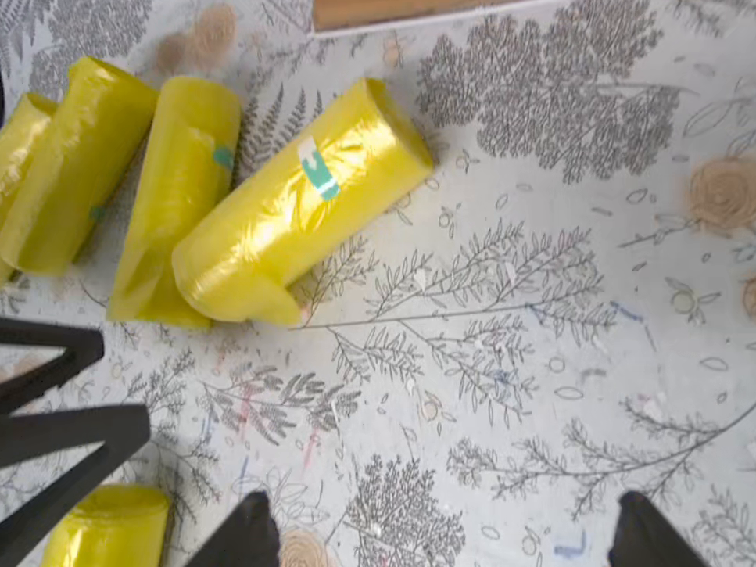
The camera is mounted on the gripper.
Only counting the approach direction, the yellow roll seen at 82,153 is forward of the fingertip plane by 10.1 inches.
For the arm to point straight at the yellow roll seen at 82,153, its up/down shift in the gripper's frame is 1.1 inches down.
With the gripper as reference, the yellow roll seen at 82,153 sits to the left.
